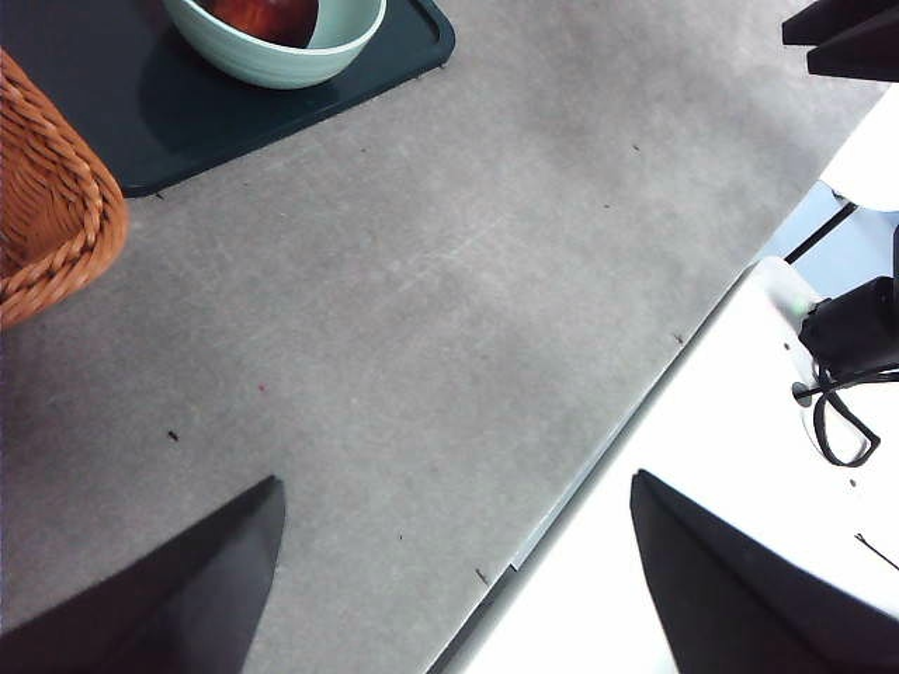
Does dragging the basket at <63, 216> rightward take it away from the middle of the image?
no
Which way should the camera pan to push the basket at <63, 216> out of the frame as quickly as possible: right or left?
right
